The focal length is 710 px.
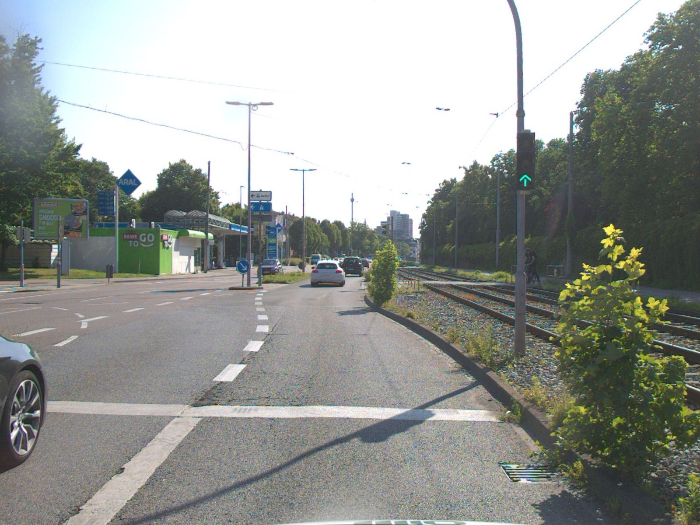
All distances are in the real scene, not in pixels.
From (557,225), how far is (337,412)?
46659 mm

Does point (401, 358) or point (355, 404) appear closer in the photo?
point (355, 404)

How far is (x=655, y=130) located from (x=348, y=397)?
3715cm

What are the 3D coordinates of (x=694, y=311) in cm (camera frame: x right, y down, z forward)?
(935, 128, 1886)

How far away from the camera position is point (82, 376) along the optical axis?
29.9 feet

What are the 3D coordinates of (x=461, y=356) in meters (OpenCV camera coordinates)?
(1.73, 1.38, 10.86)

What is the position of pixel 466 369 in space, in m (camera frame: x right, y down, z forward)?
(1.67, 1.47, 10.13)

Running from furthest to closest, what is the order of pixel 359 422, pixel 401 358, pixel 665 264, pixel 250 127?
pixel 250 127, pixel 665 264, pixel 401 358, pixel 359 422

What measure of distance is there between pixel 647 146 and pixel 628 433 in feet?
126

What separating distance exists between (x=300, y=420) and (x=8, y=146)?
5048cm

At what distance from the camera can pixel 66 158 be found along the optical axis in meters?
52.2

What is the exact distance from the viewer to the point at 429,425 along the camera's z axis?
665 cm

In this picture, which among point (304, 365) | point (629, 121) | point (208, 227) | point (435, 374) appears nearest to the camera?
point (435, 374)

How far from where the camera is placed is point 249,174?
114ft

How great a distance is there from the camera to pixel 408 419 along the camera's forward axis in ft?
22.8

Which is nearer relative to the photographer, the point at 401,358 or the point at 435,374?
the point at 435,374

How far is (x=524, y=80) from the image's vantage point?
10505 mm

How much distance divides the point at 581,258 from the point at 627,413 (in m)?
42.7

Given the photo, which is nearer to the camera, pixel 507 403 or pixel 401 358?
pixel 507 403

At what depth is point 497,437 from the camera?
6.29 meters

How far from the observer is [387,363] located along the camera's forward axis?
10.6 metres

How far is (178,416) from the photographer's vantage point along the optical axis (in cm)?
700

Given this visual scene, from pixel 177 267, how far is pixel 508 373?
58.9m
